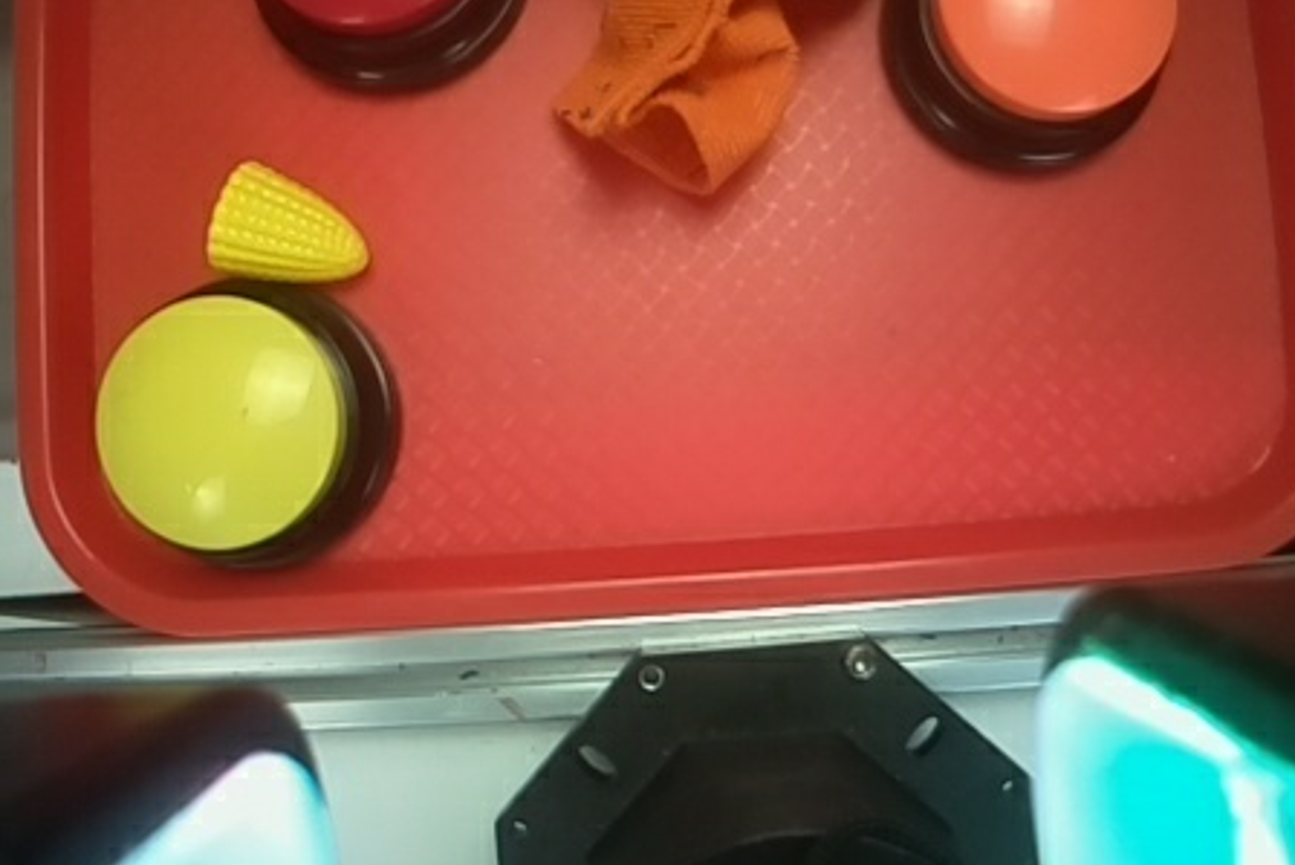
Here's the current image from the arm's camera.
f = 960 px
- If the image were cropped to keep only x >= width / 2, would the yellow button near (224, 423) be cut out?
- yes
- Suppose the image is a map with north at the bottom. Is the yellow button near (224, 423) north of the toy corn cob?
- yes
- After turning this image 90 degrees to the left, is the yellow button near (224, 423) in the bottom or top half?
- bottom
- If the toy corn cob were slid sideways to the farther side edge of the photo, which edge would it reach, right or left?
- right
